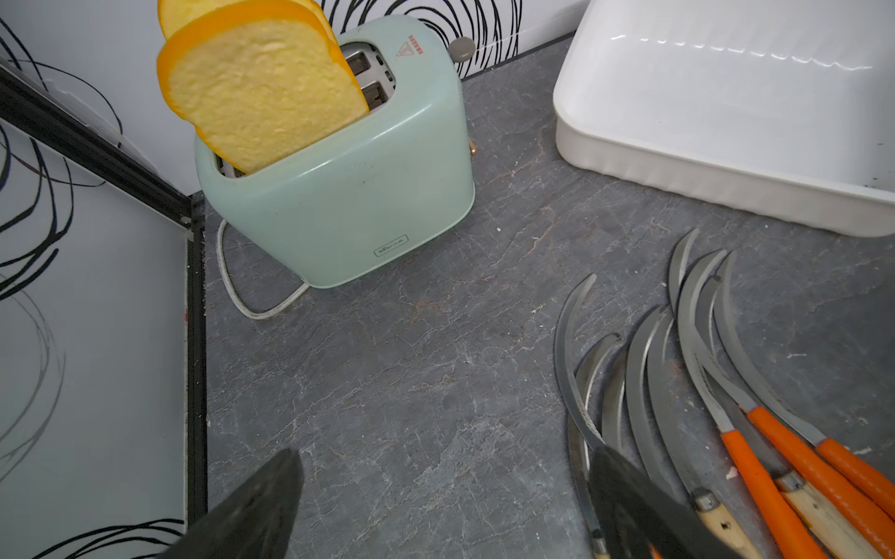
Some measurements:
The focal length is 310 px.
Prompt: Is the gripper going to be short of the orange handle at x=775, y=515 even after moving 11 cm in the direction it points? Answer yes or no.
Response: no

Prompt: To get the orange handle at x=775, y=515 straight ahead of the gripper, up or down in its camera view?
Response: down

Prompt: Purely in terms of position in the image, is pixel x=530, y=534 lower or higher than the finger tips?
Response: lower

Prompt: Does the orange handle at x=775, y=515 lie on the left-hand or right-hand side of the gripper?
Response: right

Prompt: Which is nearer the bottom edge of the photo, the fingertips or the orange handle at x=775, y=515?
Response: the orange handle at x=775, y=515

